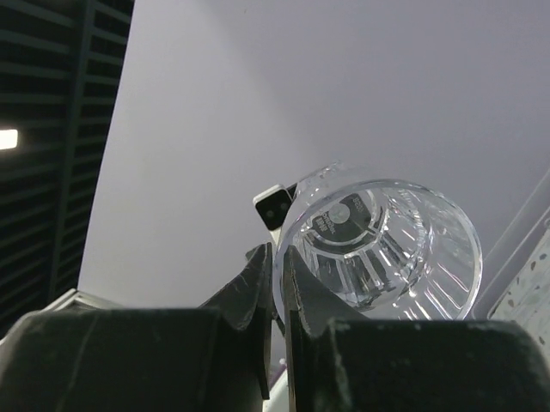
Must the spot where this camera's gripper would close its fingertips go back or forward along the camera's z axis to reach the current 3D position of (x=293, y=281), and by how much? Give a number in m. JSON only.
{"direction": "back", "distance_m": 0.051}

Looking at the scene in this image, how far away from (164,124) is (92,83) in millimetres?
2050

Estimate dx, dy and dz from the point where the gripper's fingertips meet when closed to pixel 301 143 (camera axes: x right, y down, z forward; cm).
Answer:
(4.1, -15.6, 54.3)

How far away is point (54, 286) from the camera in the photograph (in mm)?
2731

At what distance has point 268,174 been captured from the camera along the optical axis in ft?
2.361

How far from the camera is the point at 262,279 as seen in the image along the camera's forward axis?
0.328ft

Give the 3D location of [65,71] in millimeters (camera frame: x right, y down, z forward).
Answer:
(-1354, -876, 2093)

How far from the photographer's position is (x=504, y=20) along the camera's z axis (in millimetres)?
589

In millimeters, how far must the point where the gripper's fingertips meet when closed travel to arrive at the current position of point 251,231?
619

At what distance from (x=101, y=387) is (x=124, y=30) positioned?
2.908 meters

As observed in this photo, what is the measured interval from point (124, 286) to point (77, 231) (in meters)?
2.327

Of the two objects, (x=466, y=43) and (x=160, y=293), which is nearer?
(x=466, y=43)

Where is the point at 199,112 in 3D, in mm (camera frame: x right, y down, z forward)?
(-169, -205, 697)

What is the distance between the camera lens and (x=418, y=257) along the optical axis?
216 mm

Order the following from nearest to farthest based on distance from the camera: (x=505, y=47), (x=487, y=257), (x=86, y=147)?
(x=505, y=47)
(x=487, y=257)
(x=86, y=147)

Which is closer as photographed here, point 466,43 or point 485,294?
point 466,43

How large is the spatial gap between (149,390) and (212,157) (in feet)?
2.358

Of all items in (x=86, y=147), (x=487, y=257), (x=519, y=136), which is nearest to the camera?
(x=519, y=136)

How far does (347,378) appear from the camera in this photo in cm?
3.0

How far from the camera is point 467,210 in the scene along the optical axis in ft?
2.277

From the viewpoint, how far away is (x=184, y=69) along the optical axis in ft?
2.215

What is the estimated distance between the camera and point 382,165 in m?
0.687

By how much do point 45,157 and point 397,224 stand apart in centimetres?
256.1

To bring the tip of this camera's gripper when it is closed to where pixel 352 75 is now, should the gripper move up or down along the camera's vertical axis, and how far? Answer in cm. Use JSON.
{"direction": "up", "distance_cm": 27.8}

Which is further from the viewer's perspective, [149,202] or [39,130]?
[39,130]

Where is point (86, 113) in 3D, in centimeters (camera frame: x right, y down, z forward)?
(-139.2, -69.5, 238.4)

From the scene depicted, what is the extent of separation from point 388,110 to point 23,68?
6.784ft
